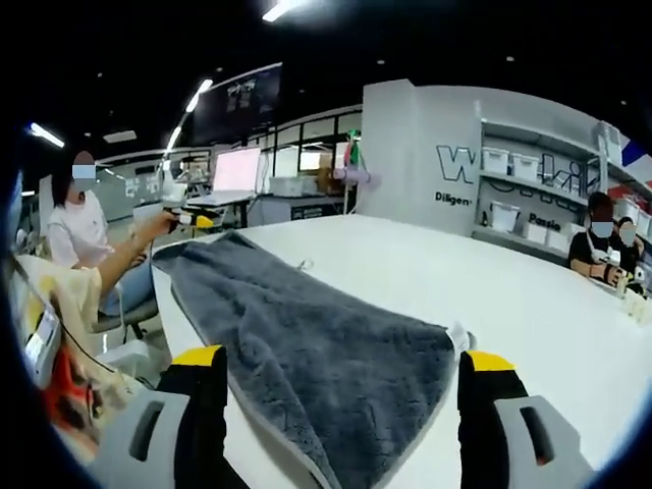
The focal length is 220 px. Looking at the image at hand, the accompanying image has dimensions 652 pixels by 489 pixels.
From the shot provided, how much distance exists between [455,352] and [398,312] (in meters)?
0.138

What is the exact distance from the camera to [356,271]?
0.497m

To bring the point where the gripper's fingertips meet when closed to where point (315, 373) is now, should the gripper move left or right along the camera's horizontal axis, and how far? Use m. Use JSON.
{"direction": "left", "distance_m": 0.036}

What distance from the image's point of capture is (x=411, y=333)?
0.243 metres

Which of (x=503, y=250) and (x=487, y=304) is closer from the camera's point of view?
(x=487, y=304)

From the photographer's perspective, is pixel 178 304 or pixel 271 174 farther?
pixel 271 174

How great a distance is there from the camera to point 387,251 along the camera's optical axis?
66.4cm

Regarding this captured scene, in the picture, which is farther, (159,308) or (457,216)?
(457,216)

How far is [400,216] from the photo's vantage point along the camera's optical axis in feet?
9.401

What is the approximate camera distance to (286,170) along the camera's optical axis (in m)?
4.984

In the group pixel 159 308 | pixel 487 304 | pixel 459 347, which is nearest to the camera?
pixel 459 347

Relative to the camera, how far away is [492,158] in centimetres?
151.7

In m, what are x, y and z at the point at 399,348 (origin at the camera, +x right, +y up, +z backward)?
(0.072, -0.111, -0.232)

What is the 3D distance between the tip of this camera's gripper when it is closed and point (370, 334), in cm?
13.5

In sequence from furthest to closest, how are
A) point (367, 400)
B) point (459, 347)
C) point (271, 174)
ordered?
point (271, 174)
point (459, 347)
point (367, 400)

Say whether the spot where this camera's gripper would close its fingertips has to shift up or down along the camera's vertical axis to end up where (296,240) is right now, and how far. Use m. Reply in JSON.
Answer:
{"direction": "up", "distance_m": 0.103}

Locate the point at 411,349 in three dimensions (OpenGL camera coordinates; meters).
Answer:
(0.085, -0.112, -0.228)

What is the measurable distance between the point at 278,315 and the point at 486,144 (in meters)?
2.831

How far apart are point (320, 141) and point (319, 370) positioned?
4769mm

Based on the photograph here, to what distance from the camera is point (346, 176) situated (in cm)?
243.0

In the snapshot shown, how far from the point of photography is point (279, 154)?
5032 mm

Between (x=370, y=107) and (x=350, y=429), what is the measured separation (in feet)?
11.118

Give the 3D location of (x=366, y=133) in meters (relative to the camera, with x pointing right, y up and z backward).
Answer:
(0.390, 1.751, -2.750)

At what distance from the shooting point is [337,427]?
0.141m

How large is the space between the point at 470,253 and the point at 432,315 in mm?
525

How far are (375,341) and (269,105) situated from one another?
94.6 centimetres

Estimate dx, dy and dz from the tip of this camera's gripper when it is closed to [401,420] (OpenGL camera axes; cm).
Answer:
(4.5, -9.4, -1.9)
